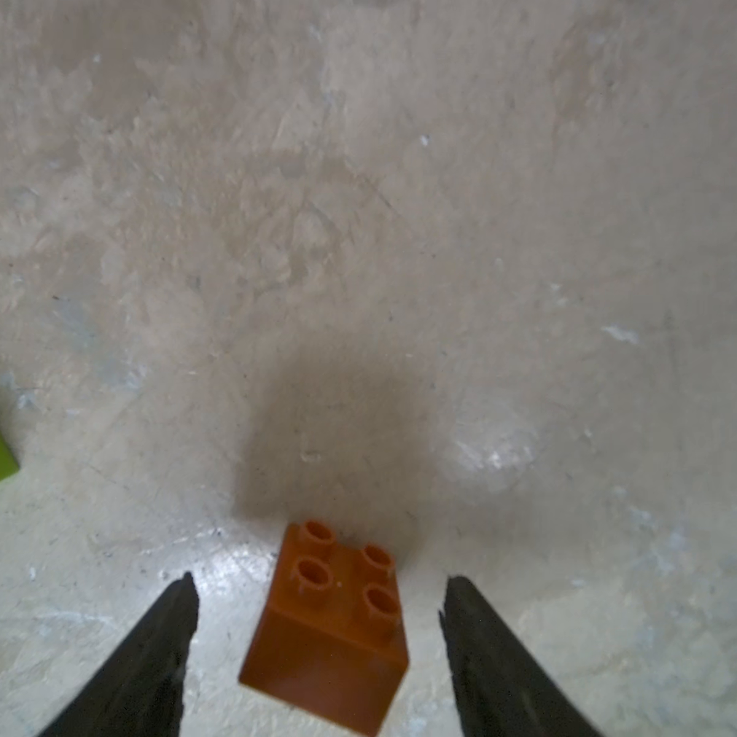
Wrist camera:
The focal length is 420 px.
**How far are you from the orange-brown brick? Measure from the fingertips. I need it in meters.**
0.013

